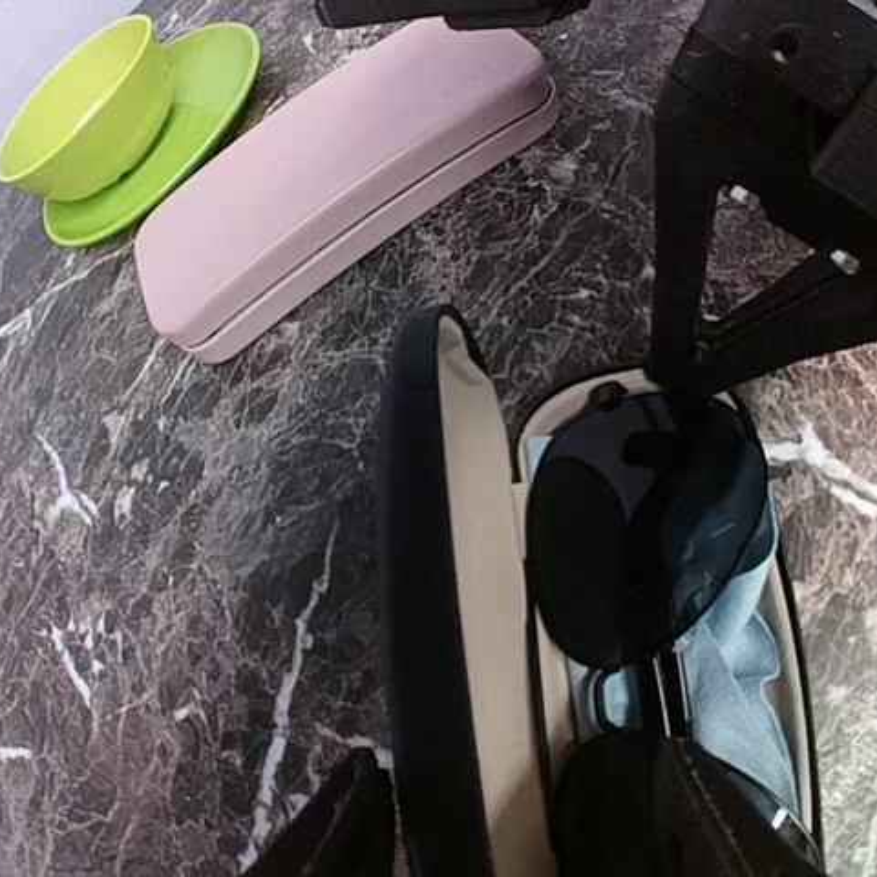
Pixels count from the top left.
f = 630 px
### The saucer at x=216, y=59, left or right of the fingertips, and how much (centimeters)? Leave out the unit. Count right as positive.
-16.3

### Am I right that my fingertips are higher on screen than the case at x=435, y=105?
no

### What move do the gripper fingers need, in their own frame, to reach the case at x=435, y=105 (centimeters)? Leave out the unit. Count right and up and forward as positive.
[-2.8, 11.2, 14.9]

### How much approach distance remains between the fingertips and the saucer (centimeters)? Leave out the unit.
26.6

